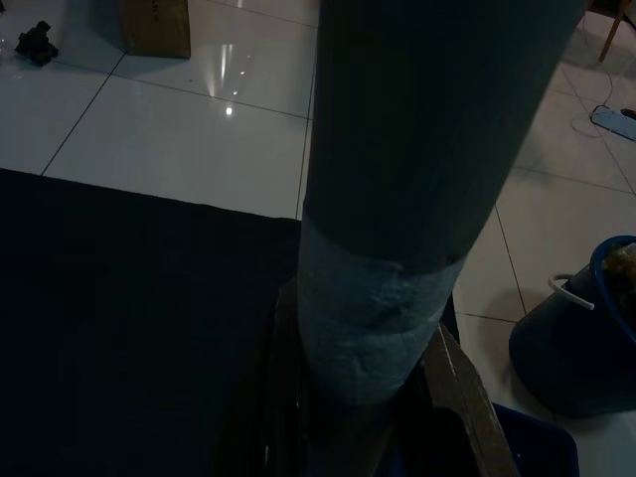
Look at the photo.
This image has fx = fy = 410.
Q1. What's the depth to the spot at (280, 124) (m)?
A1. 1.002 m

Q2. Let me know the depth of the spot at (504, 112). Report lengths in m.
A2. 0.056 m

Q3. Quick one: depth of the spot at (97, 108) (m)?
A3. 0.897 m

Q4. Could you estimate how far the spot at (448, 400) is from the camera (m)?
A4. 0.065 m

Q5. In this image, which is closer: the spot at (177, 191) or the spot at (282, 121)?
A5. the spot at (177, 191)

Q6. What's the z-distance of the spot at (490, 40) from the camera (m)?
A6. 0.049 m

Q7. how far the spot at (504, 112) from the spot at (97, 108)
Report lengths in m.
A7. 1.035 m

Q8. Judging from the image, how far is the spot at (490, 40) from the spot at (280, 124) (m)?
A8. 0.996 m

